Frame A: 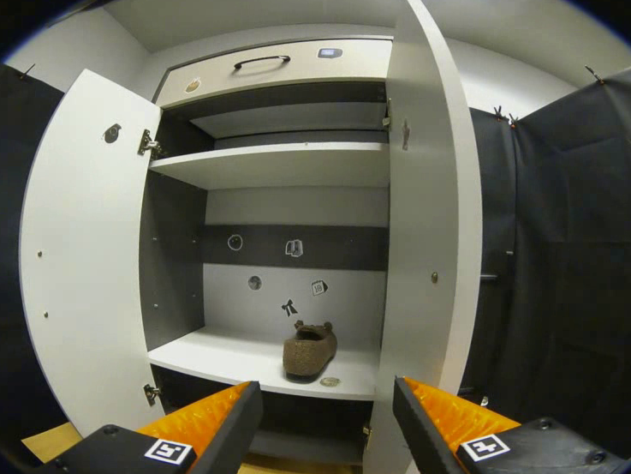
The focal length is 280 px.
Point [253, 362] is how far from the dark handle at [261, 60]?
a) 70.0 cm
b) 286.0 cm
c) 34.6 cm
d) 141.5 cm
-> a) 70.0 cm
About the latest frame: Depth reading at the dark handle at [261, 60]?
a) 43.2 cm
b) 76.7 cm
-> a) 43.2 cm
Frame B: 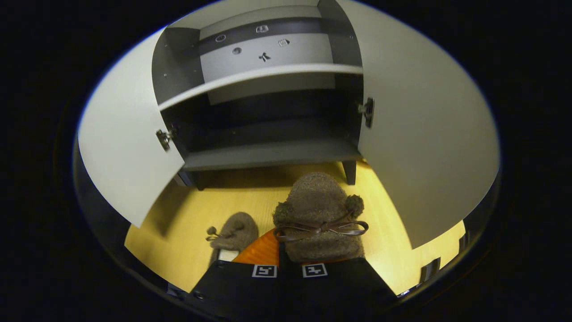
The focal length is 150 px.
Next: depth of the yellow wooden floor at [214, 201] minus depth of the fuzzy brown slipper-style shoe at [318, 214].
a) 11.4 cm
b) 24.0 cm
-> b) 24.0 cm
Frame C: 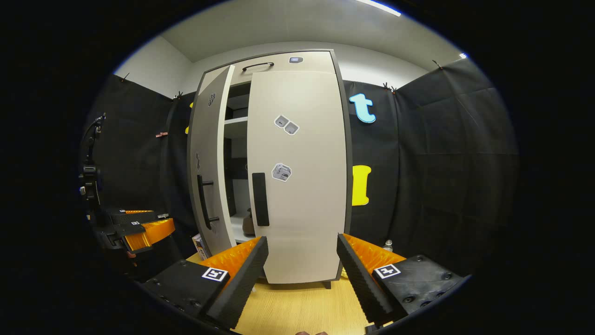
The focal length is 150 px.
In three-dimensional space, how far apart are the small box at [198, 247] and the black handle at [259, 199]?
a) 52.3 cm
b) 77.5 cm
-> a) 52.3 cm
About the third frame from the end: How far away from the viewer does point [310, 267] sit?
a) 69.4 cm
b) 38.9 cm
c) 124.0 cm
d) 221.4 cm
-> a) 69.4 cm
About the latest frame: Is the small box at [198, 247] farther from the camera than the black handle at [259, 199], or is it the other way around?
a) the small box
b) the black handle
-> a) the small box
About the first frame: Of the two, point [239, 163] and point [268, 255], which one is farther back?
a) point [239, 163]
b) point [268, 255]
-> b) point [268, 255]
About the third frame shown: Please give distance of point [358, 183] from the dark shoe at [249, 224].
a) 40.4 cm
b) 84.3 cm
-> b) 84.3 cm
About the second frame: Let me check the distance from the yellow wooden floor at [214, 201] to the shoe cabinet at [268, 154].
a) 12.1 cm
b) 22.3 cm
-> b) 22.3 cm
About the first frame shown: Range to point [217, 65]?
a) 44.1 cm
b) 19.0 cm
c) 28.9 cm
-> a) 44.1 cm
